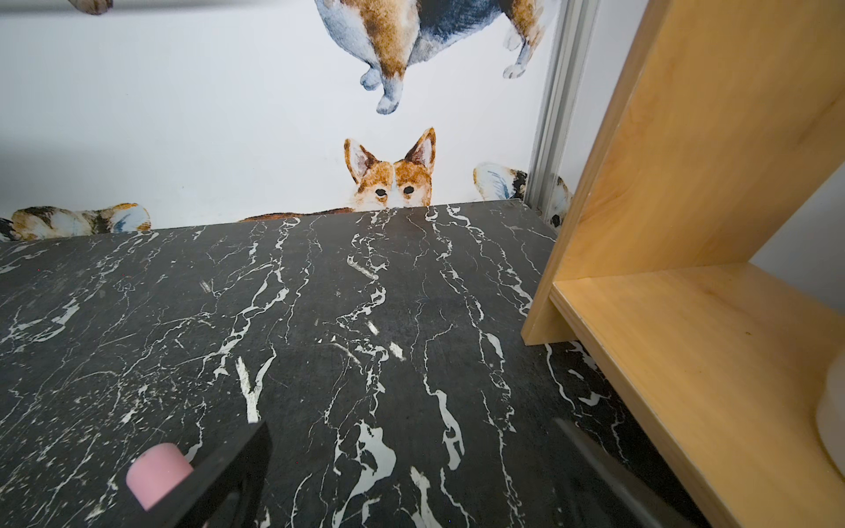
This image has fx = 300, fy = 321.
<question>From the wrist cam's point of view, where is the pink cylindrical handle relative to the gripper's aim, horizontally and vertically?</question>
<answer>left: 14.8 centimetres; down: 8.4 centimetres</answer>
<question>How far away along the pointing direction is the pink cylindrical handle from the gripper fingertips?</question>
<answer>~4.1 centimetres</answer>
